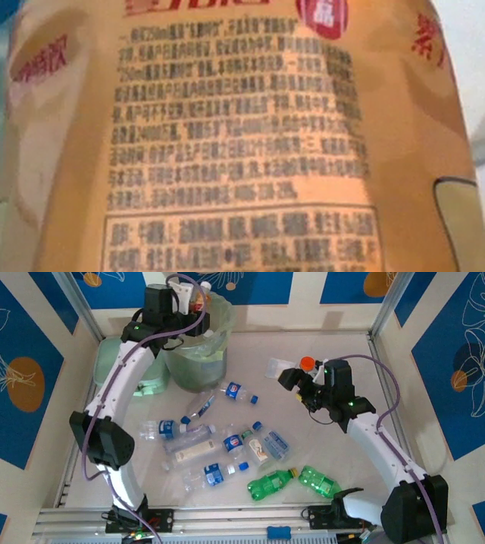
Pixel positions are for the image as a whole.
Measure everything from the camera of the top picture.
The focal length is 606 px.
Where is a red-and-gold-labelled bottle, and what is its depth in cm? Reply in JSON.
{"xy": [242, 242], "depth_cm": 5.6}
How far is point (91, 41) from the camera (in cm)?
6.7
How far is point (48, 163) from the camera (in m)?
0.06
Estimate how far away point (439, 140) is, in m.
0.07
